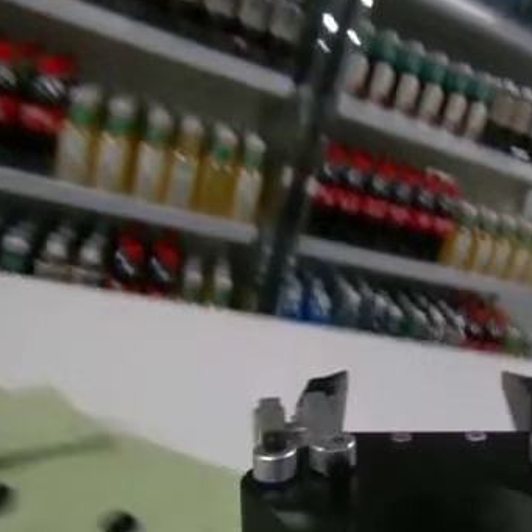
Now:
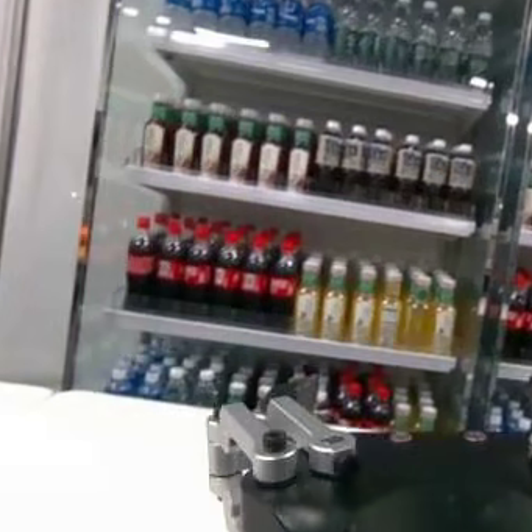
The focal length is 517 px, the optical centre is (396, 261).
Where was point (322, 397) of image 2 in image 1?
[92, 256]
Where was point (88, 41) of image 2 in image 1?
out of view
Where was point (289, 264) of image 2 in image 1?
[52, 91]
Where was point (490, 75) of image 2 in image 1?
out of view
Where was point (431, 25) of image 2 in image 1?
out of view
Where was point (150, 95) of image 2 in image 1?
out of view
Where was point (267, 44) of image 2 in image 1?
out of view
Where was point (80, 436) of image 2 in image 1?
out of view
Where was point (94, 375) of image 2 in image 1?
out of view
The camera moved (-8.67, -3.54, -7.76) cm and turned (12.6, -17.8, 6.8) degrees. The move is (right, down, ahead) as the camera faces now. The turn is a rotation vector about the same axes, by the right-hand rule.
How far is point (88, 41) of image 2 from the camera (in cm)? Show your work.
Match in image 1: out of view, so can't triangulate
Estimated depth ≈ 180.8 cm
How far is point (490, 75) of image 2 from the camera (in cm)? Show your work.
Match in image 1: out of view, so can't triangulate
Estimated depth ≈ 138.4 cm
